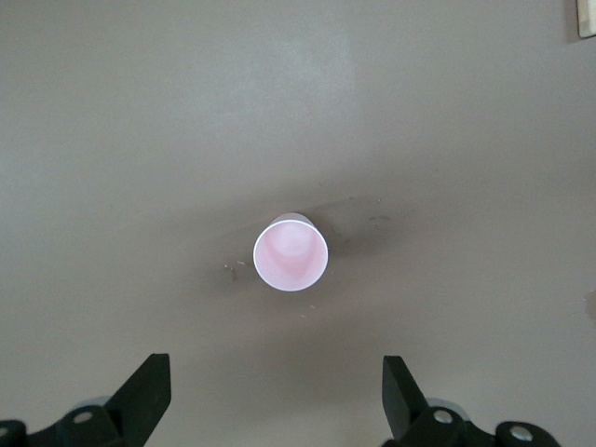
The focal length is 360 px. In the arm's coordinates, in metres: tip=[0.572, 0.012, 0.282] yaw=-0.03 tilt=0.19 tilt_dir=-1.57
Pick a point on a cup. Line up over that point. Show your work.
Cup: at (291, 252)
Going straight down, the gripper lands at: (290, 217)
Offset right in the image ≈ -0.001 m
Offset up in the image ≈ -0.047 m
Image right, in the arm's axes = (cos(yaw), sin(yaw)) = (cos(-0.03), sin(-0.03)) = (1.000, -0.030)
Image up, in the arm's axes = (-sin(yaw), cos(yaw)) = (0.030, 1.000)
Move = offset right · image right + offset up · image up = -0.001 · (1.000, -0.030) + (-0.047) · (0.030, 1.000) = (-0.002, -0.047) m
Goal = tip + move = (0.572, 0.012) + (-0.002, -0.047) = (0.570, -0.035) m
Distance to move = √((-0.002)² + (-0.047)²) = 0.047 m
Already lined up (within 0.02 m)? 0.047 ≥ 0.02, so no
